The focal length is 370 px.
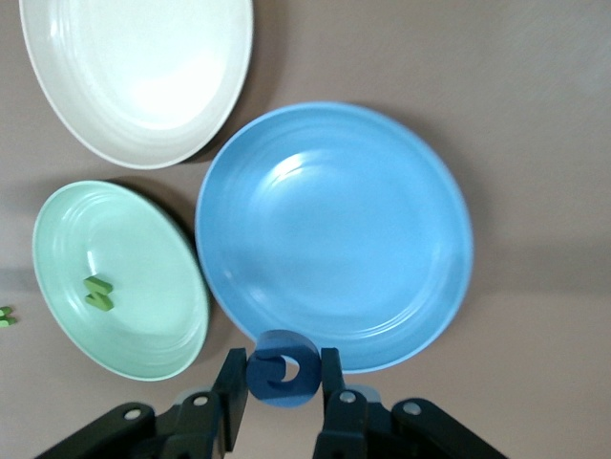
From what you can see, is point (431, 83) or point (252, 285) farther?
point (252, 285)

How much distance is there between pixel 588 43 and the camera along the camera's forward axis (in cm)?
19.9

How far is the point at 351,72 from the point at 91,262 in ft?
1.024

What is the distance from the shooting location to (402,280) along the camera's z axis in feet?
0.871

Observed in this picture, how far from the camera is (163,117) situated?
0.967 feet

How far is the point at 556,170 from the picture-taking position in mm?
220

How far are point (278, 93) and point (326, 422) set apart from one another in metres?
0.222

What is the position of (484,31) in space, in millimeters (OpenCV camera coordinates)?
(103, -116, 212)

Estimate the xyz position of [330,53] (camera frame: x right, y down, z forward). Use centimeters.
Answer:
(1.5, -11.8, 24.4)

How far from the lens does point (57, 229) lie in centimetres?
35.9

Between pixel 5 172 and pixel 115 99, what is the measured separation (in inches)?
7.30

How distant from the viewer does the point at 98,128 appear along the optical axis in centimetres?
30.7

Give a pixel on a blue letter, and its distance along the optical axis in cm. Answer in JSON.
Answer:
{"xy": [283, 367], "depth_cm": 14.9}

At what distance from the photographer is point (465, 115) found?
0.228 m

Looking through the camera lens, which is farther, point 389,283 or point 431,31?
point 389,283

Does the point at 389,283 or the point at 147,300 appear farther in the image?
the point at 147,300

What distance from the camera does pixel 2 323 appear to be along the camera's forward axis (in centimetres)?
46.0

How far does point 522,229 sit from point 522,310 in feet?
0.188
